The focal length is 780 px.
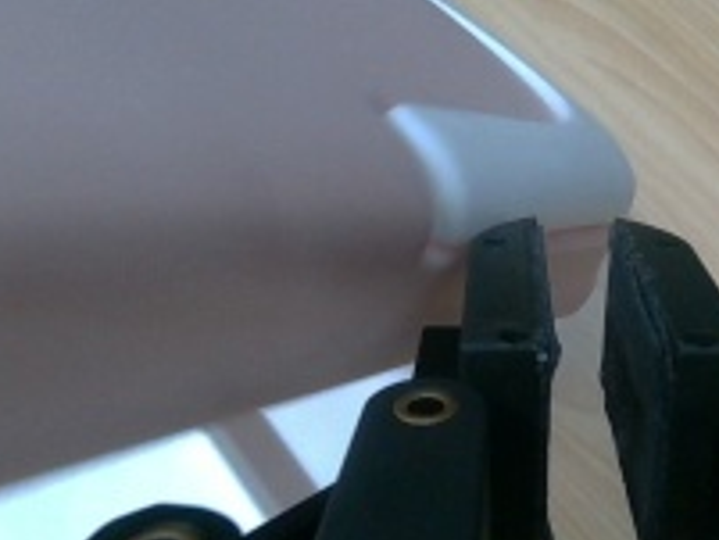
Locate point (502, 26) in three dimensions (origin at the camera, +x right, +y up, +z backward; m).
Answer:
(0.068, 0.116, -0.362)

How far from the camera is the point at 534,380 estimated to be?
7.6 centimetres

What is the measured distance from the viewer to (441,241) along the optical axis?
0.12 m

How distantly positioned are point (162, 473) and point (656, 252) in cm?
24.3

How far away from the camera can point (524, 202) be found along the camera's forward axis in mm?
131

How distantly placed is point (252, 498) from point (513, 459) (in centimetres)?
22.4

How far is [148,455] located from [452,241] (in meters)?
0.21

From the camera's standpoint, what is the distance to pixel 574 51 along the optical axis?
1.146ft

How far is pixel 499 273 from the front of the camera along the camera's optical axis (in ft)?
0.30

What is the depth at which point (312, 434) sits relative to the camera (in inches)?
11.52

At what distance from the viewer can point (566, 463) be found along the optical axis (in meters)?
0.28

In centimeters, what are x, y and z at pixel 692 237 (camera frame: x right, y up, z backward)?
(13.7, 1.3, -30.3)

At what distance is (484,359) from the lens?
0.08 meters

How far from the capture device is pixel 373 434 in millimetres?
69

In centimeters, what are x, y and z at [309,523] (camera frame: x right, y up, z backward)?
(-0.4, -2.2, -7.0)
